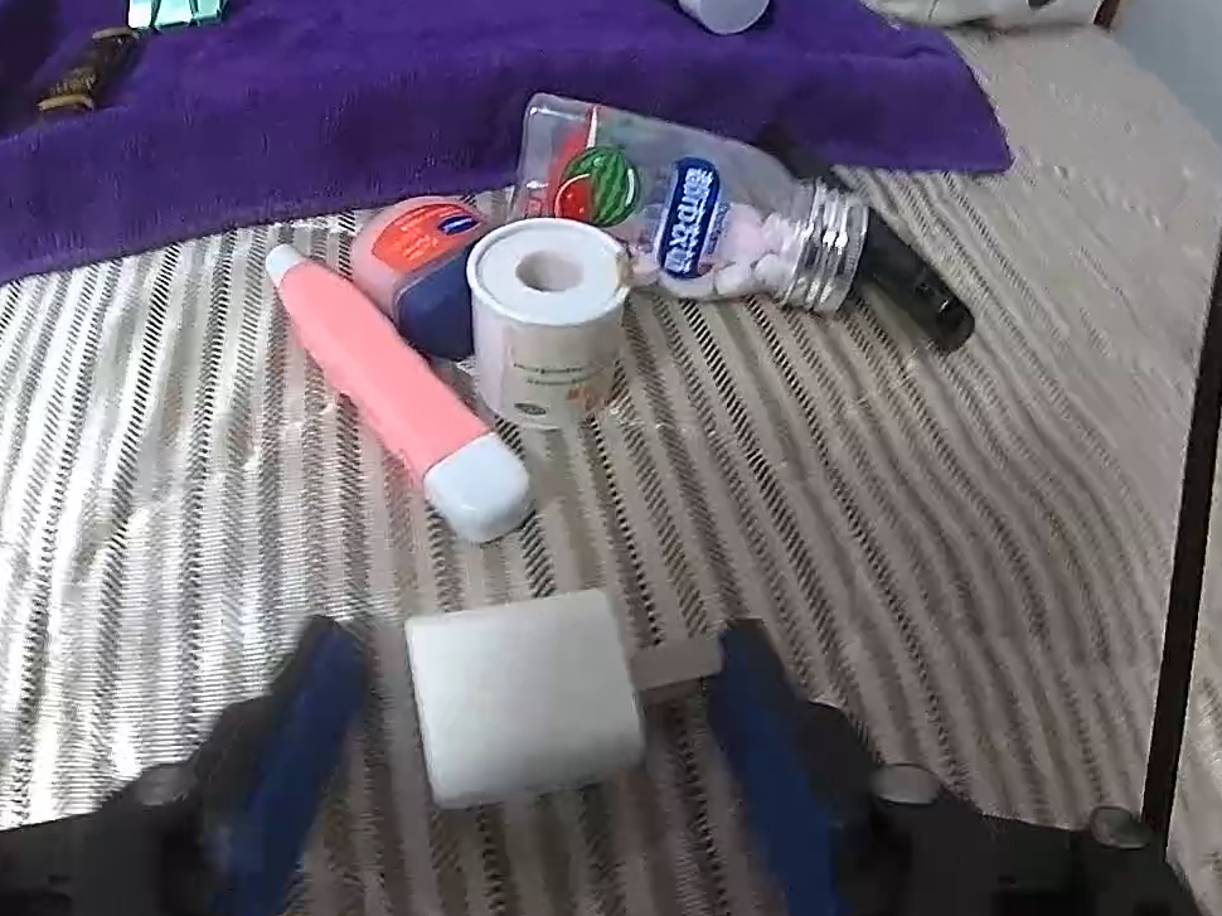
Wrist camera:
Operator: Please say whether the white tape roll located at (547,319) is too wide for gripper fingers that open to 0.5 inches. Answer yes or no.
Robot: yes
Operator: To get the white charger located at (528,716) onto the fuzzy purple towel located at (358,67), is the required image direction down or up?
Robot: up
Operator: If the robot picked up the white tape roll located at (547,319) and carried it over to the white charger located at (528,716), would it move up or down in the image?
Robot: down
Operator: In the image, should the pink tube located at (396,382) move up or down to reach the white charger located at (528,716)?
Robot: down
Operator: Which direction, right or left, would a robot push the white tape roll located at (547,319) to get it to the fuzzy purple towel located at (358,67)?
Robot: left
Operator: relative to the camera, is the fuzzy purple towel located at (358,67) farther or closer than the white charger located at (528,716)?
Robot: farther
